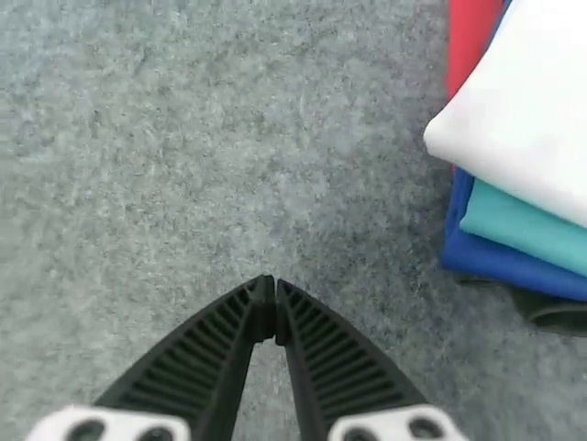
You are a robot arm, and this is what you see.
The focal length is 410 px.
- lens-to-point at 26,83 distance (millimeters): 215
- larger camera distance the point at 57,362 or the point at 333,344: point at 57,362
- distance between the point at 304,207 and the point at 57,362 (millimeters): 124
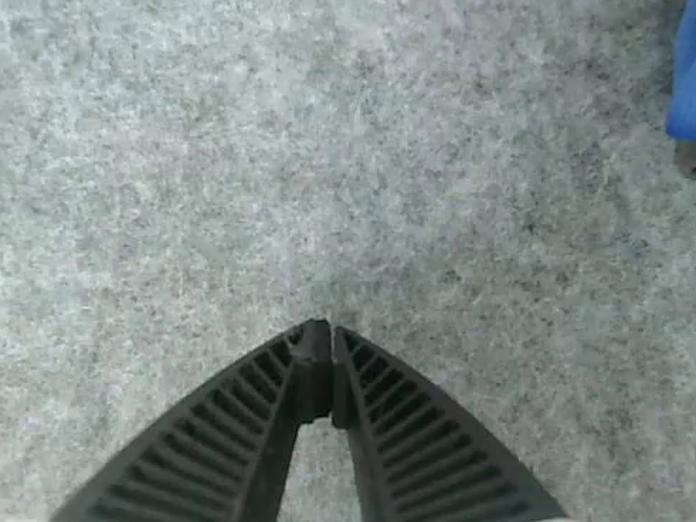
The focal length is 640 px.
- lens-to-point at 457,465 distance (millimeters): 89
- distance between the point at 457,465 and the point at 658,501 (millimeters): 68
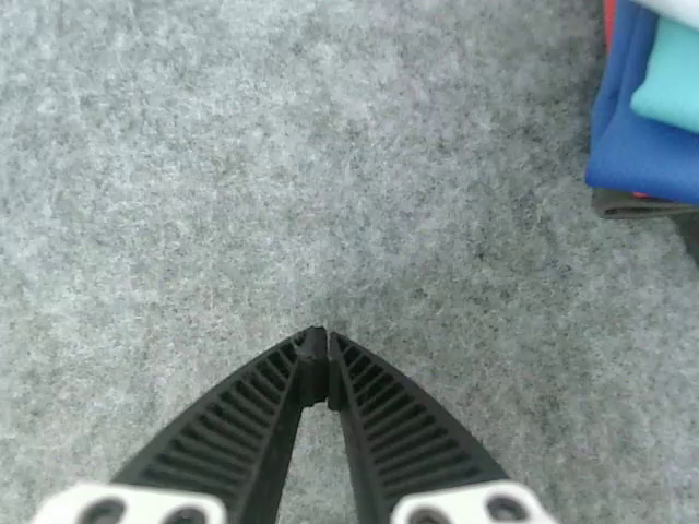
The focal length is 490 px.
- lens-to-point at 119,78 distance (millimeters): 147
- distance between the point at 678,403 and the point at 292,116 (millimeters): 133
